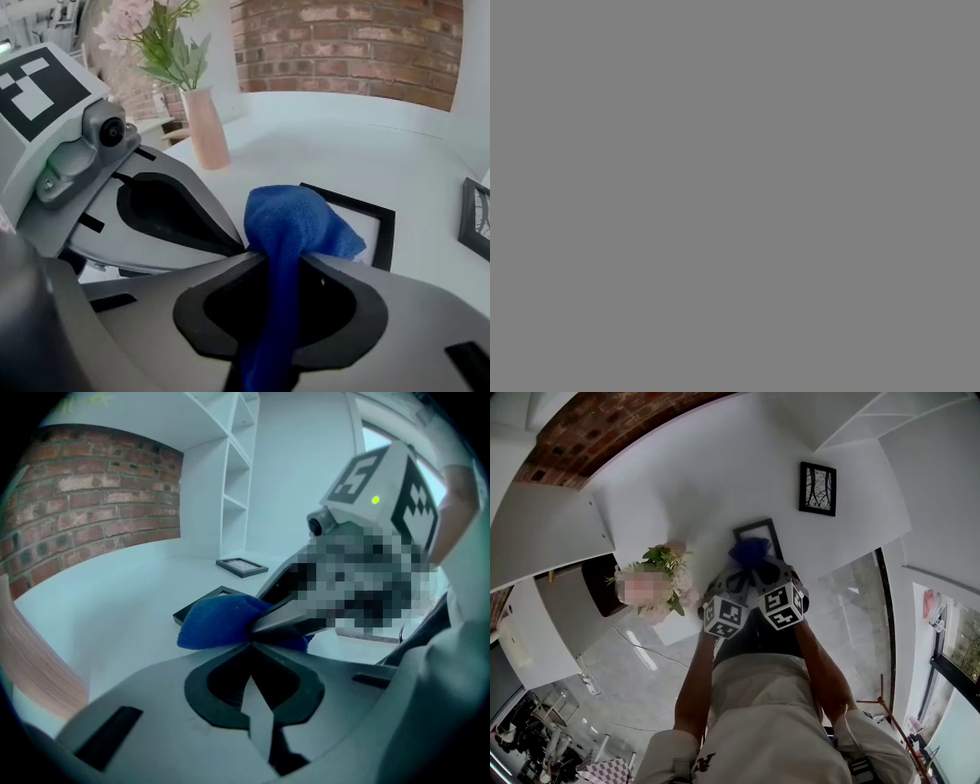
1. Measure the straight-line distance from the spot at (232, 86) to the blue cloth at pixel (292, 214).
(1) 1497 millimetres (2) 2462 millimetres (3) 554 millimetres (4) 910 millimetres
3
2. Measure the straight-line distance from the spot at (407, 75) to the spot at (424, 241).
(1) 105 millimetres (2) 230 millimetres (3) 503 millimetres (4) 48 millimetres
3
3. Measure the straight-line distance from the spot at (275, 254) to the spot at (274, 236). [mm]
12 millimetres.
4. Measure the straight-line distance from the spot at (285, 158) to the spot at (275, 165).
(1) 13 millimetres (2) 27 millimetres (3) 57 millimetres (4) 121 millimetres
2
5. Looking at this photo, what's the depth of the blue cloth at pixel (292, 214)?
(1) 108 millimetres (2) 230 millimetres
1
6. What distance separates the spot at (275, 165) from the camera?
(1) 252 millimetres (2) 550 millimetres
1
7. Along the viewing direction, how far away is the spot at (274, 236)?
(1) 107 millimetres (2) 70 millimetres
1
